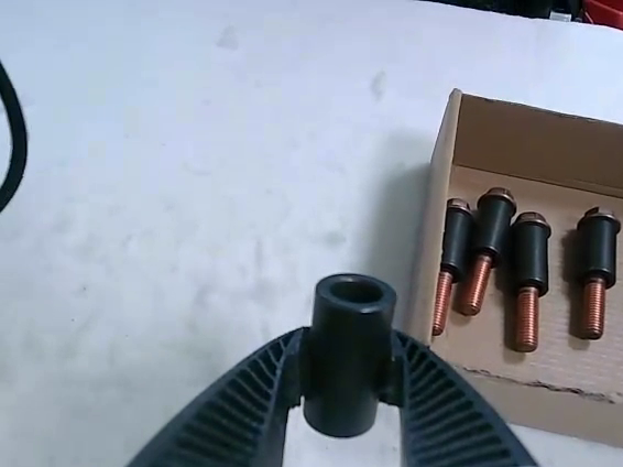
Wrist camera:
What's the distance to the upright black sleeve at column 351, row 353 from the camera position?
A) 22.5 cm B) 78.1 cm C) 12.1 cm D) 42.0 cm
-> C
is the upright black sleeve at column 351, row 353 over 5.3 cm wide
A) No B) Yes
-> A
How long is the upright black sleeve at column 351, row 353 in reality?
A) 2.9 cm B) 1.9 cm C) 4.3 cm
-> C
